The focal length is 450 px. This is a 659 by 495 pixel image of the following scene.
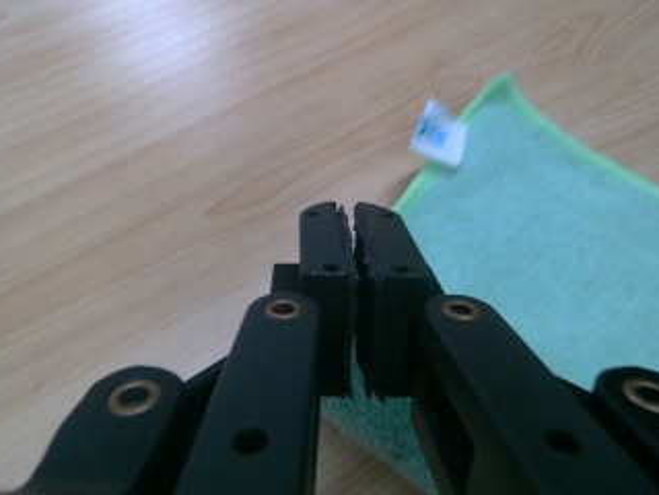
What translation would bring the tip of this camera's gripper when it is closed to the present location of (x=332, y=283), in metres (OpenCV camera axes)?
(-0.006, 0.004, -0.031)

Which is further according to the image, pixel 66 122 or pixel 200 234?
pixel 66 122

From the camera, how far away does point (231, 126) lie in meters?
0.208

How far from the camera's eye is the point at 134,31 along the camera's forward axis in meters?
0.233

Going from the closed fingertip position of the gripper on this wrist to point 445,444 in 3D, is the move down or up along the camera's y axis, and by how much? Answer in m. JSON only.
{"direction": "down", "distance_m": 0.030}

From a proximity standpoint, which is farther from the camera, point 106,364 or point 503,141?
point 503,141

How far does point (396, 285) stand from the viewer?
0.264 ft

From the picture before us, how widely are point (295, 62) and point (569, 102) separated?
14.1cm

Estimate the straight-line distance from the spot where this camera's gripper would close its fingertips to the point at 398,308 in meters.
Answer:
0.032

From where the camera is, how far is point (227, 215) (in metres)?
0.186

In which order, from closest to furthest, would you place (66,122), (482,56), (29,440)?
(29,440) < (66,122) < (482,56)

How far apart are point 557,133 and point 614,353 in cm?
10.7

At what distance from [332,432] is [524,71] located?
205mm

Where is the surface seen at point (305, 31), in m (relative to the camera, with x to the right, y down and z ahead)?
(-0.013, -0.117, 0.241)

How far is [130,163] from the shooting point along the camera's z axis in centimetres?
19.5

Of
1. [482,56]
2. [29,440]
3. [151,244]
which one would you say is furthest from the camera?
[482,56]

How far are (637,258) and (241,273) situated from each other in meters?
0.164

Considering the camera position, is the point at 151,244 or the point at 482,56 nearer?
the point at 151,244

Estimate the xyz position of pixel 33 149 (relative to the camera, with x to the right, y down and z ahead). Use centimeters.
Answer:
(-13.2, -4.4, 19.5)

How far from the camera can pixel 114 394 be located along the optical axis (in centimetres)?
5.9

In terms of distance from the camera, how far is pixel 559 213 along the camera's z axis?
19.7 centimetres

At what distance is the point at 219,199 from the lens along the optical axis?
190 millimetres

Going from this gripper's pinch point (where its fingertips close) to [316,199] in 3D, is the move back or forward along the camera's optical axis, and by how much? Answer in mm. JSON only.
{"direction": "forward", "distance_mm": 81}

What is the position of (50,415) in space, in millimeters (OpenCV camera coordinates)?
(-94, 56, 147)

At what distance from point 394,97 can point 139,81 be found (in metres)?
0.126

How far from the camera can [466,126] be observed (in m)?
0.216

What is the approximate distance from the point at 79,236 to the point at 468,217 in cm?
16.2
